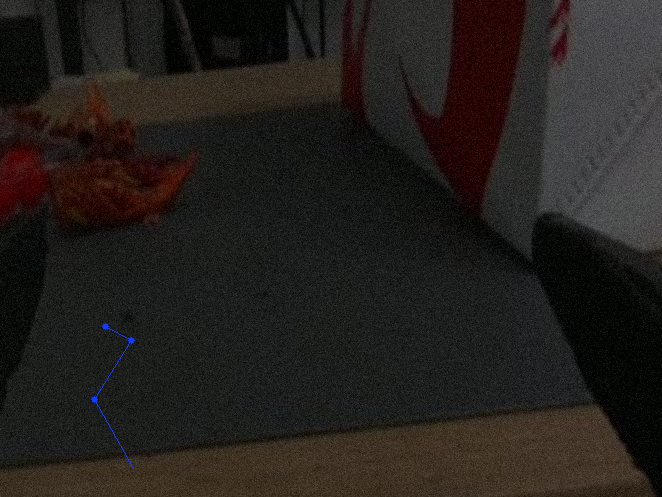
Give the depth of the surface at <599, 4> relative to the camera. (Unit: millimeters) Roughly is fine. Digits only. 265
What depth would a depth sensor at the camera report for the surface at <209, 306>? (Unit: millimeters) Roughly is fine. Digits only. 275
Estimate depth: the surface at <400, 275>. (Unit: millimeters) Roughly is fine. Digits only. 292
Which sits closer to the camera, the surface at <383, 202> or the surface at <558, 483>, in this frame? surface at <558, 483>
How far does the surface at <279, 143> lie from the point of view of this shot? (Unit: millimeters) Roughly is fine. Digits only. 483
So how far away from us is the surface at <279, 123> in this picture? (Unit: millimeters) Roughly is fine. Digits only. 538
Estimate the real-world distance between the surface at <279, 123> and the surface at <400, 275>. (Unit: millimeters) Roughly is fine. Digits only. 272
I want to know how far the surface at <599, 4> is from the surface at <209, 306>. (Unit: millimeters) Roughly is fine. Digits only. 186
